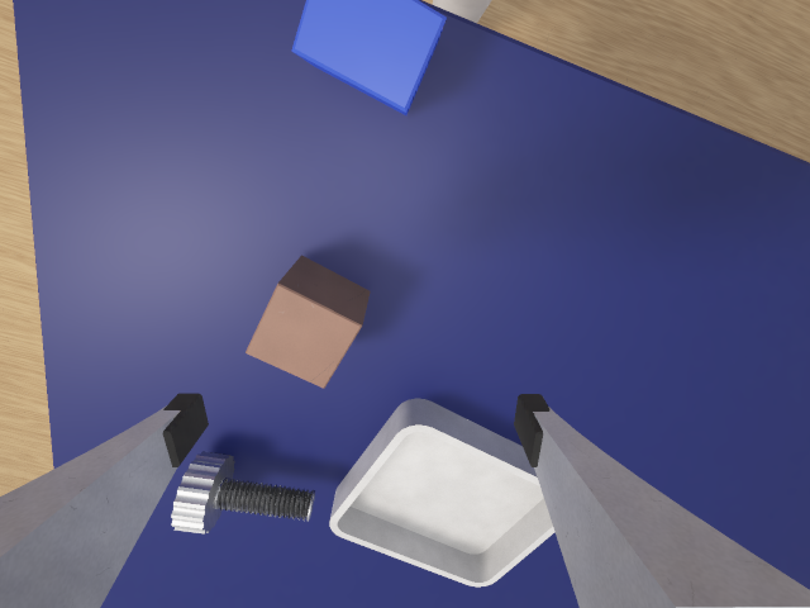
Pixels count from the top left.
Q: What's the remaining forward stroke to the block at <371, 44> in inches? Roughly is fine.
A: ~3 inches
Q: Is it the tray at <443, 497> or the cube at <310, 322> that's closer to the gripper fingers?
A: The cube
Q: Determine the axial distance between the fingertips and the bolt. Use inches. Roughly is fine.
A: ~4 inches
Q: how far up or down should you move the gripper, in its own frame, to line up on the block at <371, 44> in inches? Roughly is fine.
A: Up 4 inches
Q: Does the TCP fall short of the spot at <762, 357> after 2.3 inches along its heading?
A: Yep
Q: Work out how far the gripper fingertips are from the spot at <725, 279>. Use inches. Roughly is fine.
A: ~9 inches
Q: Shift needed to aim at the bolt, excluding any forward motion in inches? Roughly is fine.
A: Left 4 inches, down 5 inches
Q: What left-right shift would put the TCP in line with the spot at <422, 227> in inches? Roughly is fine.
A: Right 1 inch
